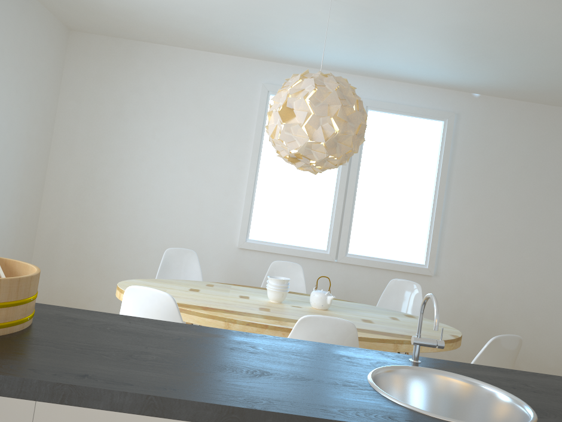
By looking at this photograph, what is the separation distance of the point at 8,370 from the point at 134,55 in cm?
437

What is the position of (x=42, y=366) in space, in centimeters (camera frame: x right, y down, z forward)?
(-50, 32, 112)

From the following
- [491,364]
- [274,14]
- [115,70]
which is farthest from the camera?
[115,70]

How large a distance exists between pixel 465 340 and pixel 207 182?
2893 millimetres

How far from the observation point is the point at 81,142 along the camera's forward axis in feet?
16.3

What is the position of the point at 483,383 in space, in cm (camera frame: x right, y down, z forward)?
(56, 47, 149)

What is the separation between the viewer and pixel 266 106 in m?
5.00

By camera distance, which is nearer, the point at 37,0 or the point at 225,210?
the point at 37,0

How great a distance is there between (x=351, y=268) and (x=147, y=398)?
415cm

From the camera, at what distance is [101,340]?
135 cm

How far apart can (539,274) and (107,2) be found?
459 cm

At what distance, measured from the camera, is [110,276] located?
499 cm

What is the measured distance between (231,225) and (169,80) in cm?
151

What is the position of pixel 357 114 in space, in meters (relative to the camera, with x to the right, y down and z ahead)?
(0.46, -0.57, 3.12)

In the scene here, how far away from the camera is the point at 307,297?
3831mm

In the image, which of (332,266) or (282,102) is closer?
(282,102)

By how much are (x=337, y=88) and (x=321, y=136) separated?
1.02 feet

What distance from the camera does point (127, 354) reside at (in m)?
1.28

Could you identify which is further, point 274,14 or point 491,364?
point 274,14

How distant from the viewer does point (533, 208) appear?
17.0 ft

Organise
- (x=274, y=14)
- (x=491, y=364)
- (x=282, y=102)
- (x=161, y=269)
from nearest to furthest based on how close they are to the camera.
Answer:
(x=491, y=364)
(x=282, y=102)
(x=274, y=14)
(x=161, y=269)

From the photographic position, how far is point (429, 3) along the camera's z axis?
3182 millimetres

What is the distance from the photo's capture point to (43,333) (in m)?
1.35
